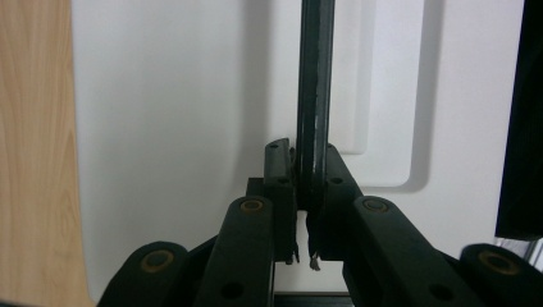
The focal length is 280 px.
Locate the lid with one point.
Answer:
(178, 128)

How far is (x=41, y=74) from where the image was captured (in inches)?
12.14

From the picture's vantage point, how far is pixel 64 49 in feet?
0.994

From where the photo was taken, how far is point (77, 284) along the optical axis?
357 millimetres

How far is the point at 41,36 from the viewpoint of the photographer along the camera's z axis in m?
0.301

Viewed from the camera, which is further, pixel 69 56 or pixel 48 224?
pixel 48 224

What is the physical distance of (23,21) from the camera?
11.72 inches

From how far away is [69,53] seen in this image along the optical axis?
0.304 metres

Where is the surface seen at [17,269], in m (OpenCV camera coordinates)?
(-0.325, 0.148, 0.353)

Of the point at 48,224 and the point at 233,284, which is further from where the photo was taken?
the point at 48,224

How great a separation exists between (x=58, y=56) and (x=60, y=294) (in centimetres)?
29.9

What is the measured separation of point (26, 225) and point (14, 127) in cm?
12.3

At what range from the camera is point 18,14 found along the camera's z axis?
0.973ft

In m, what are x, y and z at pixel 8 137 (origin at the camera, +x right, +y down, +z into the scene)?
(-0.307, -0.019, 0.322)

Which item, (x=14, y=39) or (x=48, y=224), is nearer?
(x=14, y=39)

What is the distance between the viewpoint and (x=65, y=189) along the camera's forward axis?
333 millimetres

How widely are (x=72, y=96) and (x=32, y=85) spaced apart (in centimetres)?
4.5

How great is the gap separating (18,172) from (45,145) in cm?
4.9
